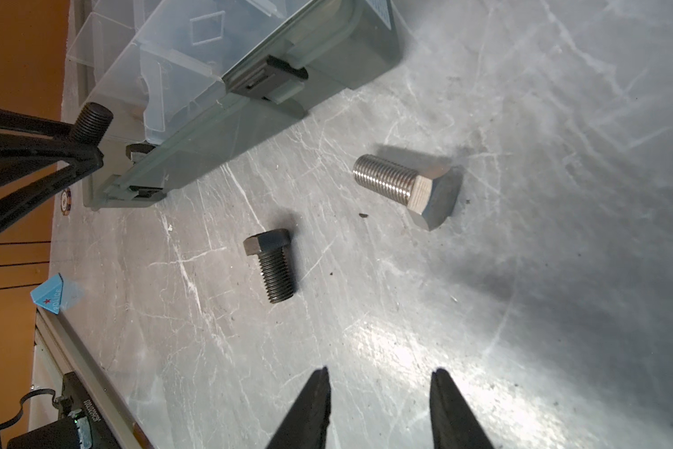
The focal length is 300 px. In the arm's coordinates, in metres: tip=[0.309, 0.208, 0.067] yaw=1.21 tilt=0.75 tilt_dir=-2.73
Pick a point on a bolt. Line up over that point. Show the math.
Bolt: at (426, 192)
Where the gripper would land: (438, 333)
Gap right in the picture ≈ 0.006 m (measured in the arm's xy plane; from this camera angle, the point appears left of the landing spot)
Gap up in the picture ≈ 0.059 m
Picture right, in the arm's axes = (cos(yaw), sin(yaw)) = (cos(1.21), sin(1.21)) = (0.353, 0.936)
Picture up, in the arm's axes = (-sin(yaw), cos(yaw)) = (-0.936, 0.353)
Move = gap right × picture right + gap up × picture up = 0.006 × (0.353, 0.936) + 0.059 × (-0.936, 0.353) = (-0.053, 0.026) m
Goal = tip + move = (0.309, 0.208) + (-0.053, 0.026) = (0.256, 0.234) m
Length of the move = √((-0.053)² + 0.026²) = 0.059 m
Lined up to begin with (within 0.02 m)? 0.059 ≥ 0.02, so no
